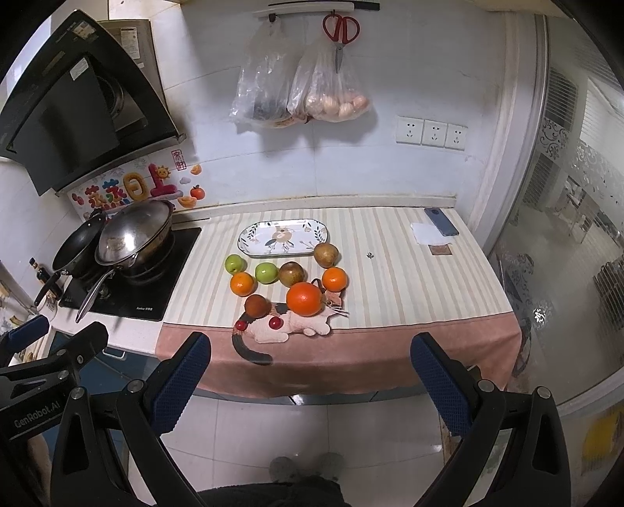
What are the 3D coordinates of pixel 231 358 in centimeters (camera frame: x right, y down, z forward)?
(-17.8, 20.9, 48.9)

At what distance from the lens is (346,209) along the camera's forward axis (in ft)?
2.738

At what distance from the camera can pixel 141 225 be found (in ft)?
1.881

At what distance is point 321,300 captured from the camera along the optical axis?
58.4cm

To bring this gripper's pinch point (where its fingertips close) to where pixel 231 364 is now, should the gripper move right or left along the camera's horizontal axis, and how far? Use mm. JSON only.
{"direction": "left", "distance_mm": 179}

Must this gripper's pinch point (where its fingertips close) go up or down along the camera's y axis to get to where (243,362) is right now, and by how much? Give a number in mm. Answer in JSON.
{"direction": "down", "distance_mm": 177}

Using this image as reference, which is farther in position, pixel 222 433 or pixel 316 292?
pixel 222 433

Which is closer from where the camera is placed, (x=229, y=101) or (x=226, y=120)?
(x=229, y=101)

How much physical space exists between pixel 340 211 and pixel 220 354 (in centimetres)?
60.1

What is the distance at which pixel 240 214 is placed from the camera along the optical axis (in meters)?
0.862

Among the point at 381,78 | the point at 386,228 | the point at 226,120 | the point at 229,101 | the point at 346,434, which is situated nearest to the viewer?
the point at 381,78

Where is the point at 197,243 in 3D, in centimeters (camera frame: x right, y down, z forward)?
(-39.9, -7.7, 77.4)

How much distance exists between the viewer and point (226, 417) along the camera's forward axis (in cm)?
102.0

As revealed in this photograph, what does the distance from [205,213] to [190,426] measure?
1.113 m

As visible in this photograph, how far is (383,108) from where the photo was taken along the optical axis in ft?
1.902

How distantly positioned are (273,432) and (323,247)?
956 mm

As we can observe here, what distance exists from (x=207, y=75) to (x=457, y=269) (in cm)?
92.3

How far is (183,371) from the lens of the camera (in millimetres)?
81

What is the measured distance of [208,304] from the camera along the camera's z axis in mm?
597

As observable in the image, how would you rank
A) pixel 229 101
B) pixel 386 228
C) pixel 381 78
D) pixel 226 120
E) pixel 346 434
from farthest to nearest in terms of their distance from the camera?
pixel 346 434, pixel 386 228, pixel 226 120, pixel 229 101, pixel 381 78

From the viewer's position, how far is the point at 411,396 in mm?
1052

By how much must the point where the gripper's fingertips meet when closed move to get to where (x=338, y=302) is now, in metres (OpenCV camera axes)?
(0.064, 0.054, 0.446)

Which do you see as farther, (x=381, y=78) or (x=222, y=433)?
(x=222, y=433)

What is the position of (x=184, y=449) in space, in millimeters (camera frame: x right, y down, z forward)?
(-681, 988, 869)

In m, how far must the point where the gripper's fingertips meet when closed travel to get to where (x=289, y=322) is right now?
0.432

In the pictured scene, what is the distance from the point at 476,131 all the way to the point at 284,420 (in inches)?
58.14

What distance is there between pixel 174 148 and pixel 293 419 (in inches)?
50.01
